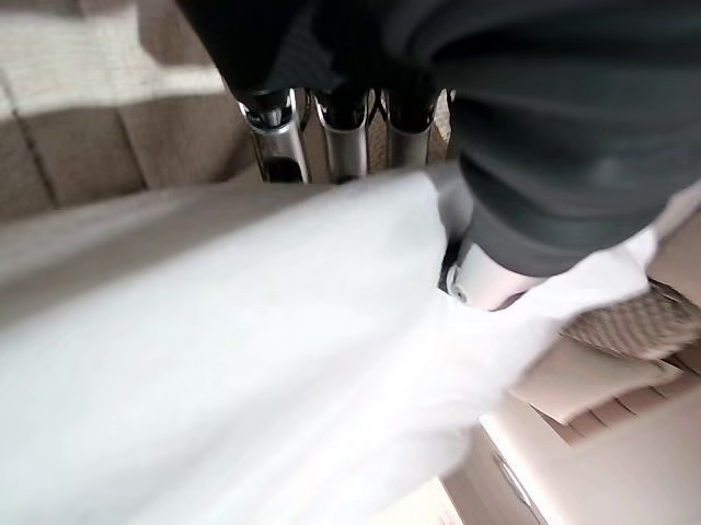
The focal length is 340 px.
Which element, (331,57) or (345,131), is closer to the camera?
(331,57)

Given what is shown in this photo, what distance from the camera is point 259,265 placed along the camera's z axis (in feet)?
0.303

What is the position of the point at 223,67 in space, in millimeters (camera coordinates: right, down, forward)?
(-29, -46, 74)

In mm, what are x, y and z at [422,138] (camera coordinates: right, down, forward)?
(20, -46, 109)

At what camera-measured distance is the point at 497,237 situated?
83mm

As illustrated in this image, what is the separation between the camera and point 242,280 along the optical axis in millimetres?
92

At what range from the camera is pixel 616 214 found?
0.068 meters

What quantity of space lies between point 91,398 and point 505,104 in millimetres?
108

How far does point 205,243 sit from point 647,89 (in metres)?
0.090

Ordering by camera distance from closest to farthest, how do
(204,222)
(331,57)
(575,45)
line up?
(575,45) → (331,57) → (204,222)

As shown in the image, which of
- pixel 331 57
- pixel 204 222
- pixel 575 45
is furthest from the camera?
pixel 204 222

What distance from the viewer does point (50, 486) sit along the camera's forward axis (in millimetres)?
81

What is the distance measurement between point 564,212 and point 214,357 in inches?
3.57

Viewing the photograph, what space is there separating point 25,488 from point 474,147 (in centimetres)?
12.6

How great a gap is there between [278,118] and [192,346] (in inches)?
2.65

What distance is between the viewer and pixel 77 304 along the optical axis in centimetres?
7.9

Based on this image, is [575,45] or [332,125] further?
[332,125]

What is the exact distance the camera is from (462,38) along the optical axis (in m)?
0.054

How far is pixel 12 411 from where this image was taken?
76mm

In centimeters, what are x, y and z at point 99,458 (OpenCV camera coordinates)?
(-6.4, 4.4, 8.6)

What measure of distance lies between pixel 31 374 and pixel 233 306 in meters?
0.045

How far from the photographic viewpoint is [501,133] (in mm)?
61
